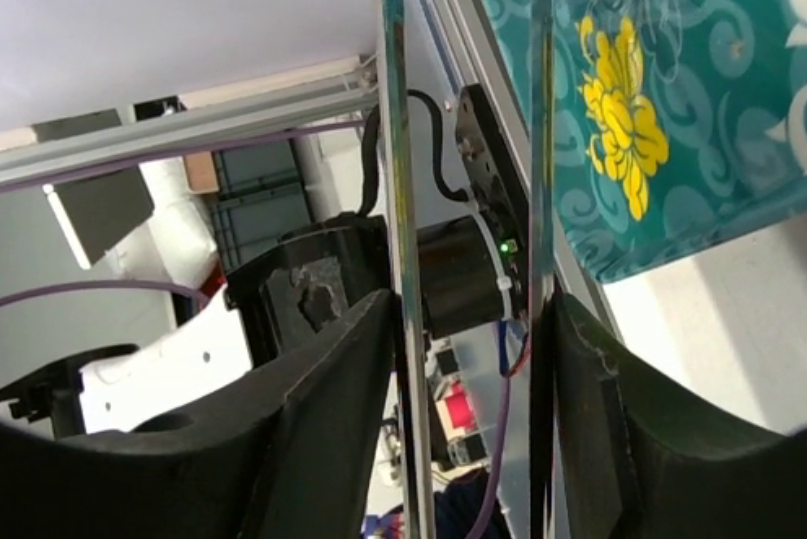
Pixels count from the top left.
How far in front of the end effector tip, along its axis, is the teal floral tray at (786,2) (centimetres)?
2.8 cm
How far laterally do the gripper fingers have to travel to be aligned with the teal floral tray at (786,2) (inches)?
right: 2.4 in
